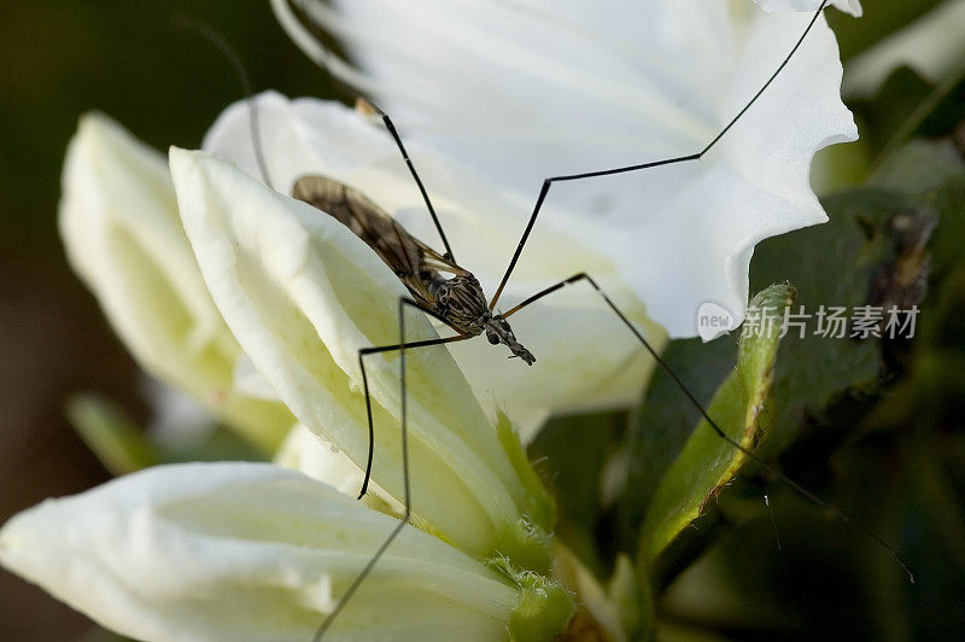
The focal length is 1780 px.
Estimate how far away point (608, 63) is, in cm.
11.0
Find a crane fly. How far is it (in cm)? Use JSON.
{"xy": [413, 263], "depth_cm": 11.1}
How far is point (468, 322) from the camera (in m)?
0.104
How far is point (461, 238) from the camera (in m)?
0.106
